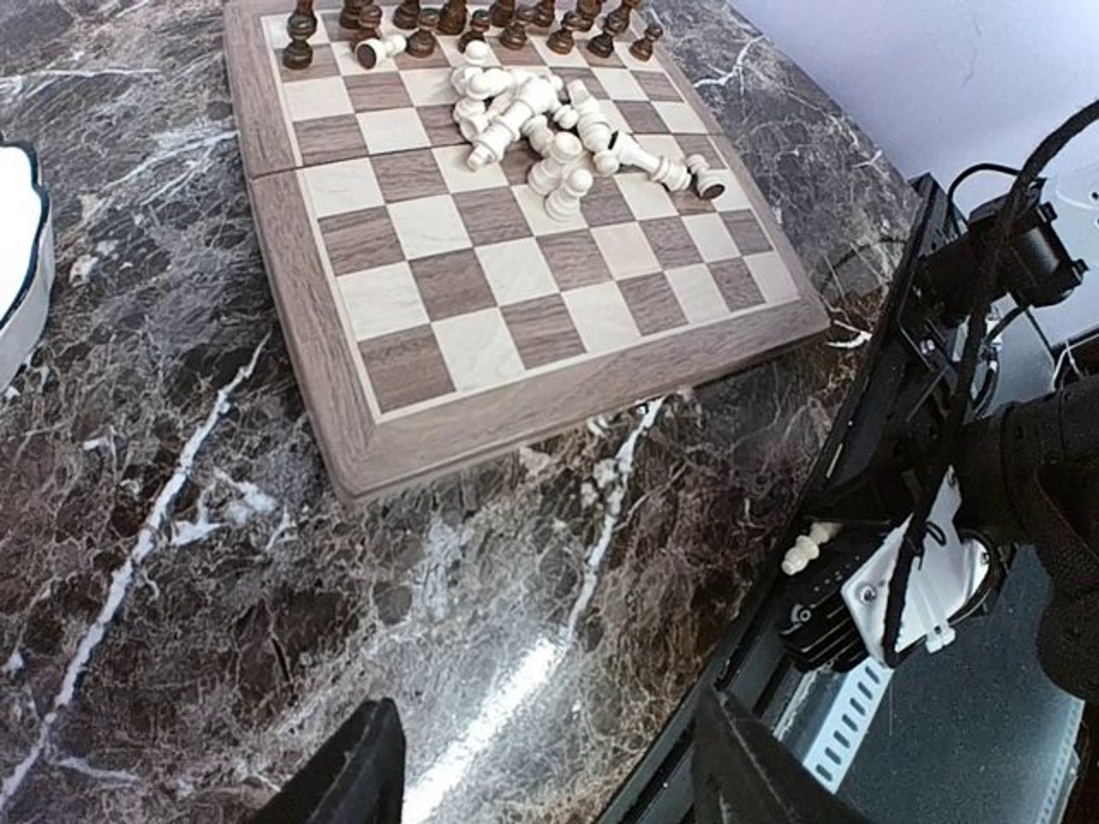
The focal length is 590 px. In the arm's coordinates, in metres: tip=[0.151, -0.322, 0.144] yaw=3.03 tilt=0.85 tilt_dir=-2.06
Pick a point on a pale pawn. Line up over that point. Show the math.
Pale pawn: pixel (562, 205)
Going straight down, the gripper lands at: (414, 668)
Error right in the image ≈ 0.053 m
Error up in the image ≈ 0.202 m
Image right, in the arm's axes = (cos(yaw), sin(yaw)) = (cos(3.03), sin(3.03)) = (-0.994, 0.111)
Image up, in the arm's axes = (-sin(yaw), cos(yaw)) = (-0.111, -0.994)
Move = error right × image right + error up × image up = 0.053 × (-0.994, 0.111) + 0.202 × (-0.111, -0.994) = (-0.075, -0.195) m
Target = tip + move = (0.151, -0.322) + (-0.075, -0.195) = (0.076, -0.517) m
Length of the move = √((-0.075)² + (-0.195)²) = 0.209 m
Lined up to begin with (within 0.02 m)? 0.209 ≥ 0.02, so no
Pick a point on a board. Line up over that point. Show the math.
Board: pixel (459, 325)
Going straight down, the gripper lands at: (414, 668)
Error right in the image ≈ 0.008 m
Error up in the image ≈ 0.133 m
Image right, in the arm's axes = (cos(yaw), sin(yaw)) = (cos(3.03), sin(3.03)) = (-0.994, 0.111)
Image up, in the arm's axes = (-sin(yaw), cos(yaw)) = (-0.111, -0.994)
Move = error right × image right + error up × image up = 0.008 × (-0.994, 0.111) + 0.133 × (-0.111, -0.994) = (-0.023, -0.131) m
Target = tip + move = (0.151, -0.322) + (-0.023, -0.131) = (0.128, -0.453) m
Length of the move = √((-0.023)² + (-0.131)²) = 0.133 m
Lined up to begin with (within 0.02 m)? 0.133 ≥ 0.02, so no
